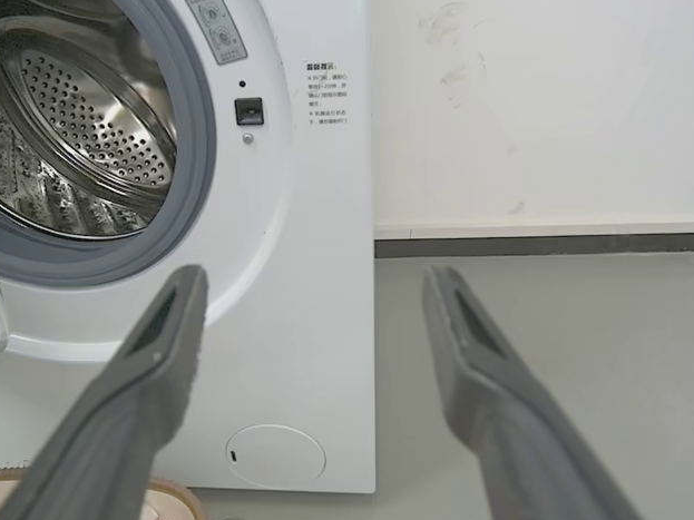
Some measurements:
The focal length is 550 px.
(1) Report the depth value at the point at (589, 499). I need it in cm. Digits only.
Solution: 7
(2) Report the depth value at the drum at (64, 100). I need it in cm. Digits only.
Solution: 81
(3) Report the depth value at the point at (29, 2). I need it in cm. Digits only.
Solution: 74
